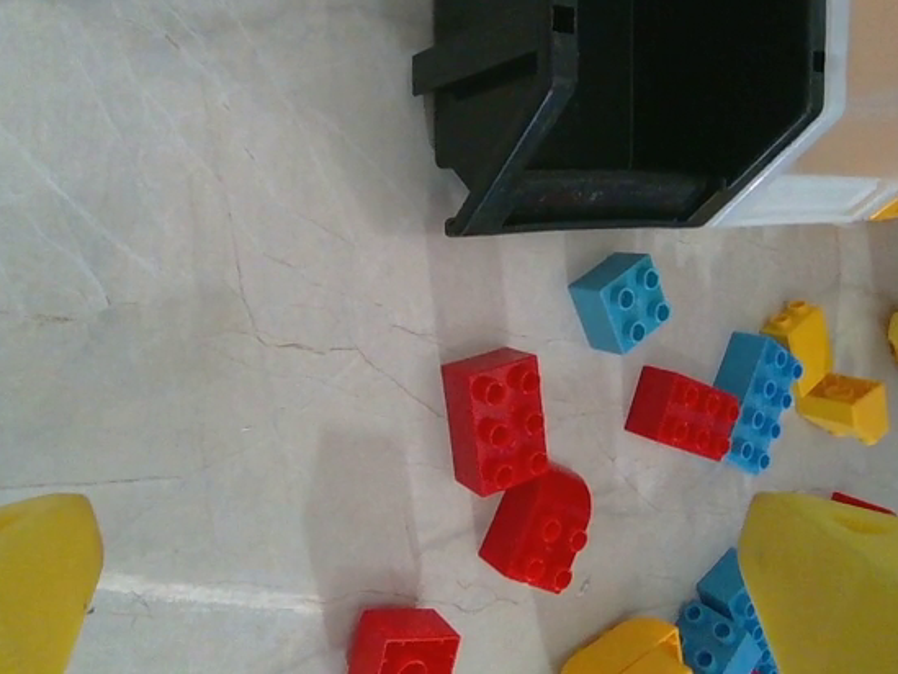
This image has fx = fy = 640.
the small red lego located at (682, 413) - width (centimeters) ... 3
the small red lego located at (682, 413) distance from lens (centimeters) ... 28
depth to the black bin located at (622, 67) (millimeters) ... 276
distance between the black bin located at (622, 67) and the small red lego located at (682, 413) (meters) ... 0.15
